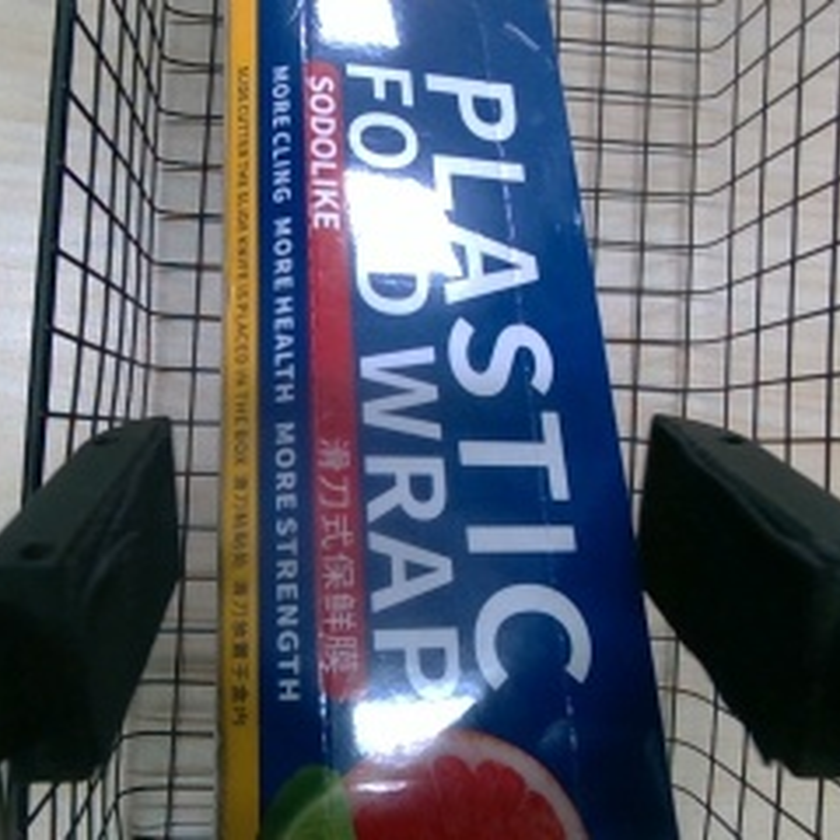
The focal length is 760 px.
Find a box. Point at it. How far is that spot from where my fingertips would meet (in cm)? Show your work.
Where the fingertips would meet: pixel (405, 463), depth ≈ 11.2 cm
Box: pixel (435, 680), depth ≈ 8.1 cm
Forward = object depth − fingertip depth = 8.1 − 11.2 = -3.1 cm
Right of the fingertips ≈ 0.0 cm
Down from the fingertips ≈ 2.1 cm
Total distance = √(forward² + right² + down²) = √((-3.1)² + 0.0² + 2.1²) = 3.7 cm
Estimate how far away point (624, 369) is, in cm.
19.8
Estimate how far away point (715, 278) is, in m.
0.199
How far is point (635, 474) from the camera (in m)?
0.197
